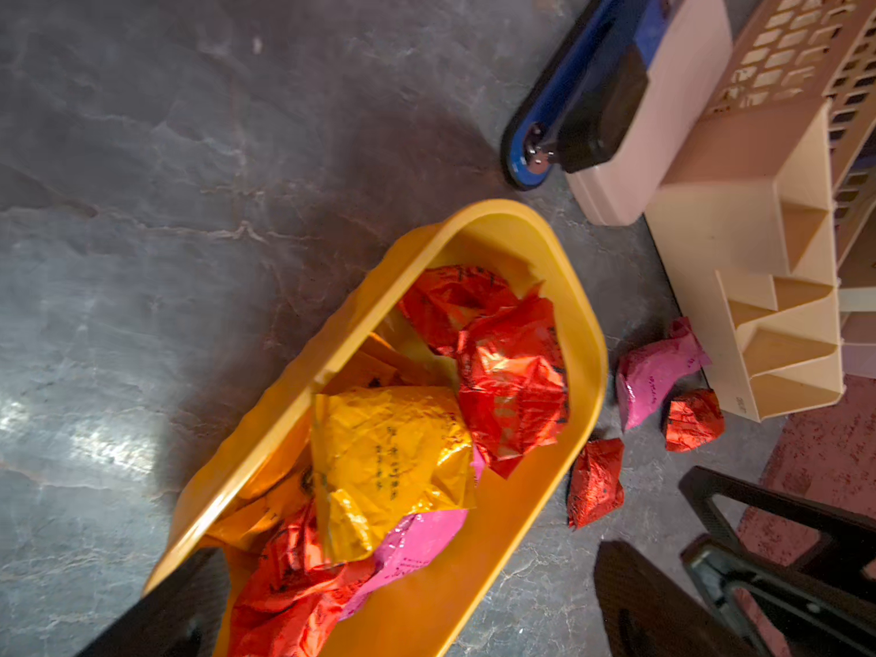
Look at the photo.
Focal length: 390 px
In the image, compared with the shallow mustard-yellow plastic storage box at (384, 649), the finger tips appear higher.
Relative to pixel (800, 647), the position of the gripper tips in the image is higher.
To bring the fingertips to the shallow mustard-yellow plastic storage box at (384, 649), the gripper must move 0.7 inches to the left, 6.4 inches down and 2.5 inches forward.
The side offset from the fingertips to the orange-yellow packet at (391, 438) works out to 0.3 inches to the left.
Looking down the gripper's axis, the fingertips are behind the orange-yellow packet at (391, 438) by 2.3 inches.
